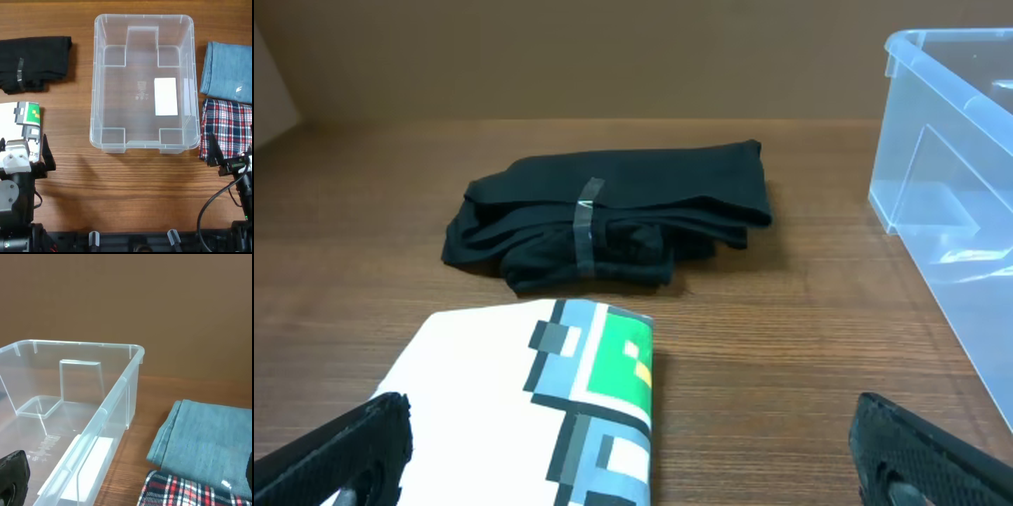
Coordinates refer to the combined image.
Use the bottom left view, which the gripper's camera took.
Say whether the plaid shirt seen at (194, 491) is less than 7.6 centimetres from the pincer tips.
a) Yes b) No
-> b
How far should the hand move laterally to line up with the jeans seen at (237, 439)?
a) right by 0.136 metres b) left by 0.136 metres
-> a
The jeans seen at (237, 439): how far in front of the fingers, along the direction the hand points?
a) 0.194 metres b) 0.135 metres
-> a
